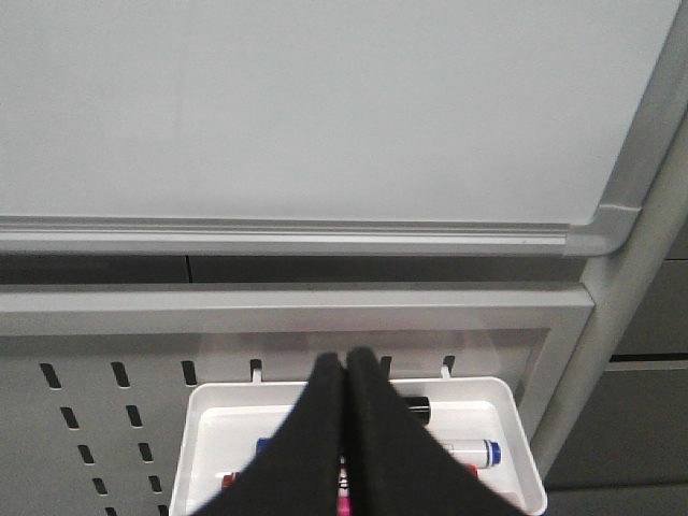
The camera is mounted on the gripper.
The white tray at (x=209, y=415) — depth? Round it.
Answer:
About 33 cm
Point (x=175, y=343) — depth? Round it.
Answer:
About 31 cm
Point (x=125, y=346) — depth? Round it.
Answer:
About 30 cm
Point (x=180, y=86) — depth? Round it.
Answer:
About 22 cm
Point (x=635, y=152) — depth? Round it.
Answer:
About 26 cm
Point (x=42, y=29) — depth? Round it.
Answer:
About 21 cm
